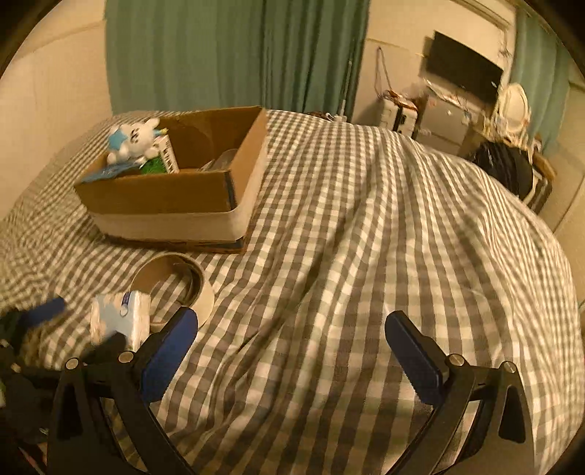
Question: In the actual world, the box at (176, 190) is how far from point (404, 144)? Tell me briefly.
Answer: The Euclidean distance from the box at (176, 190) to point (404, 144) measures 0.420 m.

Question: How distant is point (226, 272) from point (443, 181)? Tell me briefly.
Answer: Straight-line distance, point (443, 181) to point (226, 272): 0.332 m.

Question: Kindly provide the distance between point (209, 153) and point (345, 265). Tell me briefly.
Answer: As the crow flies, point (209, 153) to point (345, 265) is 0.269 m.

